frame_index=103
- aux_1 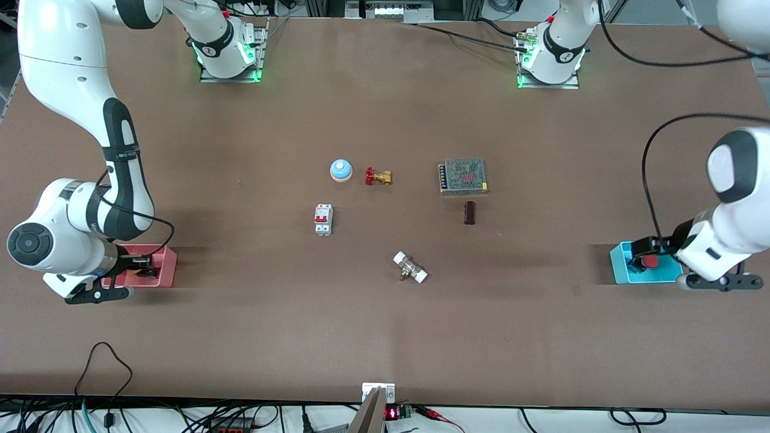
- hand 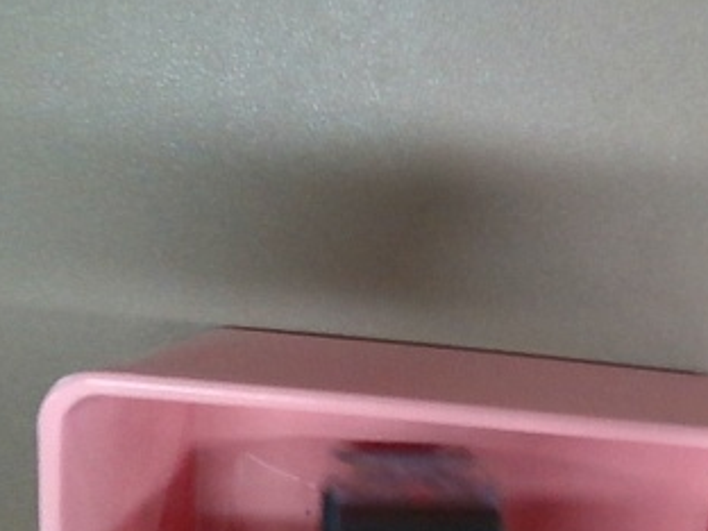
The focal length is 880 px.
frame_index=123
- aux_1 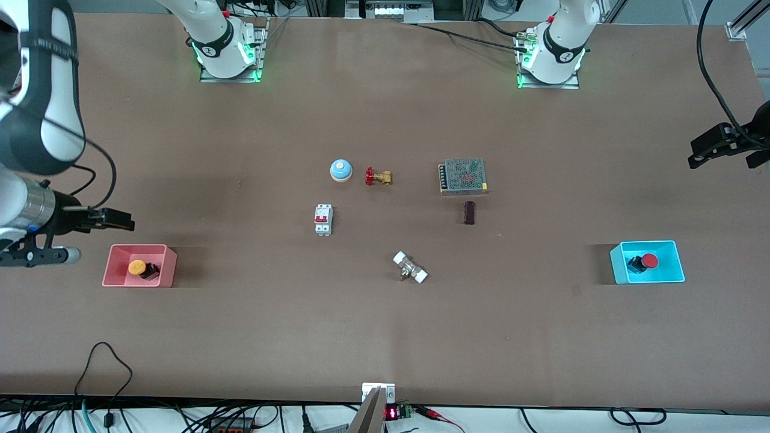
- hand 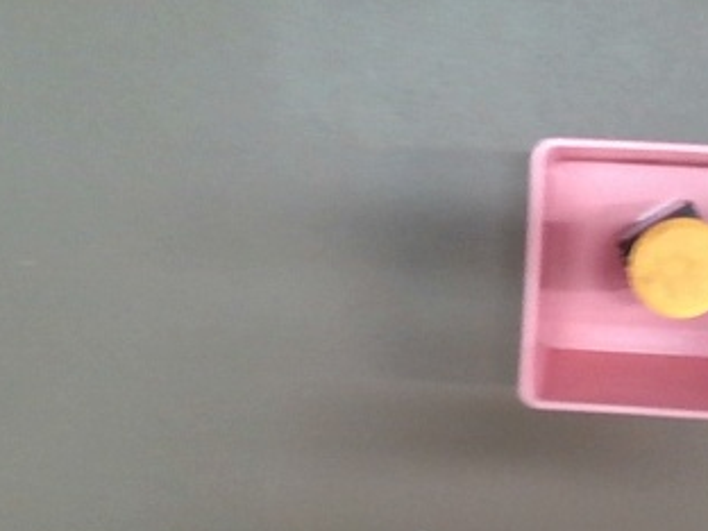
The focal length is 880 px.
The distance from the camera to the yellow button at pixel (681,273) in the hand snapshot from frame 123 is 32 centimeters.
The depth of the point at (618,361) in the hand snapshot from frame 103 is 21 centimeters.
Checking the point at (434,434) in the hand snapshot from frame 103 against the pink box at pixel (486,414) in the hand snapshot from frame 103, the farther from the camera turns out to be the point at (434,434) in the hand snapshot from frame 103.
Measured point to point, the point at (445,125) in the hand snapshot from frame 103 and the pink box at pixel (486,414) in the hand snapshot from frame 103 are 8 centimeters apart.
